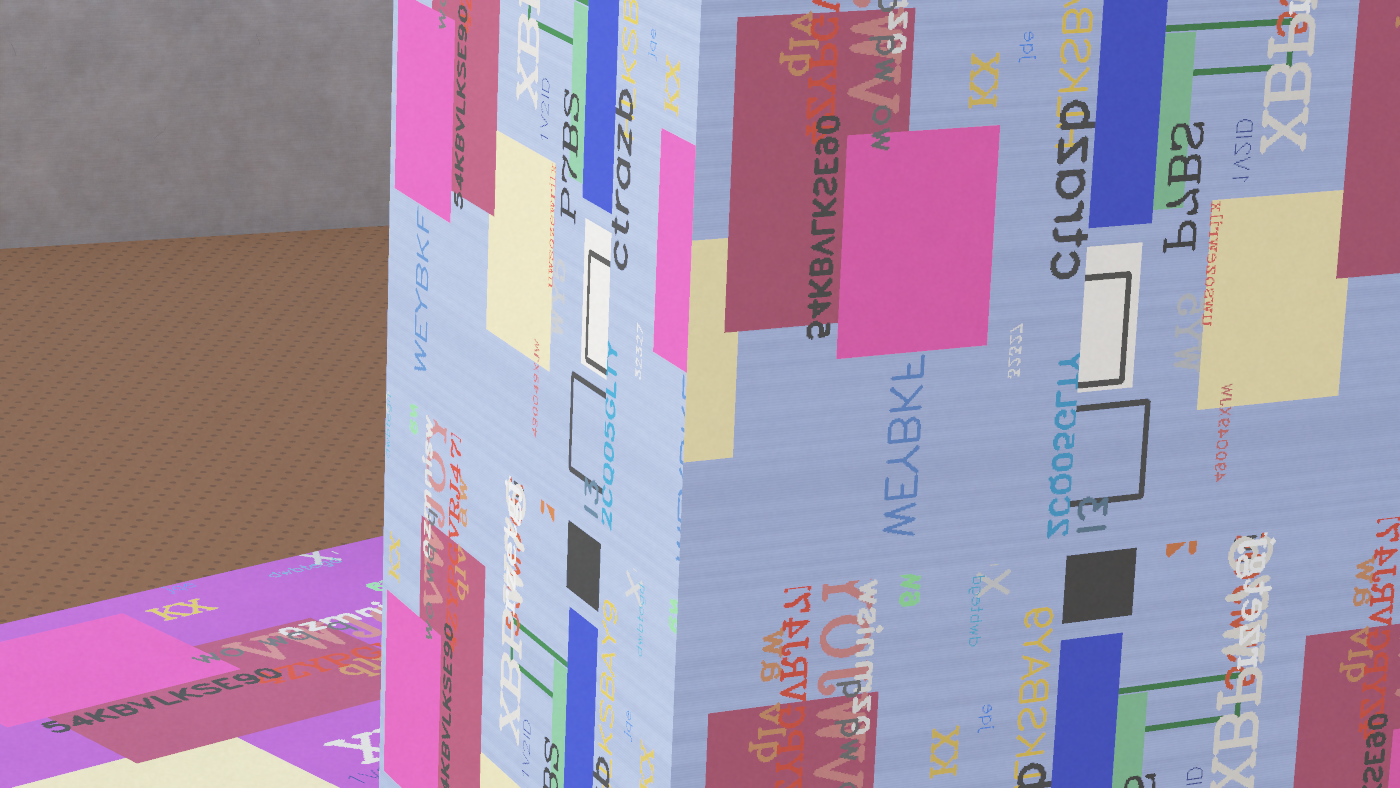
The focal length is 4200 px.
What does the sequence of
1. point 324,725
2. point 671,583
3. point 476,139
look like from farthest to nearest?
point 324,725 → point 476,139 → point 671,583

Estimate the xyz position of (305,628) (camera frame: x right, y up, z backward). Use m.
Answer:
(-0.055, -0.033, -0.591)

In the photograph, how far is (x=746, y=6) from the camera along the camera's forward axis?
0.29 meters

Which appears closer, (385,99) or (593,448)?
(593,448)

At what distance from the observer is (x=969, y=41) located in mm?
302

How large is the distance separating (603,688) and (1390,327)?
6.7 centimetres

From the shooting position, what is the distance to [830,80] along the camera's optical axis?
29.8cm

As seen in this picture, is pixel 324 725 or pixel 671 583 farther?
pixel 324 725

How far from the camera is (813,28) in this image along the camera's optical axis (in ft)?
0.97

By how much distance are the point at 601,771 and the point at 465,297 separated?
4.2 cm

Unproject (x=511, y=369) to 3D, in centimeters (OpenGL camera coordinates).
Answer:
(-1.5, 0.2, -32.9)

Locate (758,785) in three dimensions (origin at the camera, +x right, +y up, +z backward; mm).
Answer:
(4, -29, -312)

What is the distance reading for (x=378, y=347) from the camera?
3185mm

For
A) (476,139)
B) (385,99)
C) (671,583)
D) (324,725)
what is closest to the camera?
(671,583)

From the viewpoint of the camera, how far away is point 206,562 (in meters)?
2.69

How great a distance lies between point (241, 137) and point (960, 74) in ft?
10.51

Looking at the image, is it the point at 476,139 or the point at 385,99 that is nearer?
the point at 476,139

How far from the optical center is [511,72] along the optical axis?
32.4cm

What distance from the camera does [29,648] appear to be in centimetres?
57.9

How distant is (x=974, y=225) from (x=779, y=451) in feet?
0.07

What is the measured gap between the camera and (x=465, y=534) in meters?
0.34

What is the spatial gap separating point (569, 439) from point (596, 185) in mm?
21

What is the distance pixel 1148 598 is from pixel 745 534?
36 millimetres
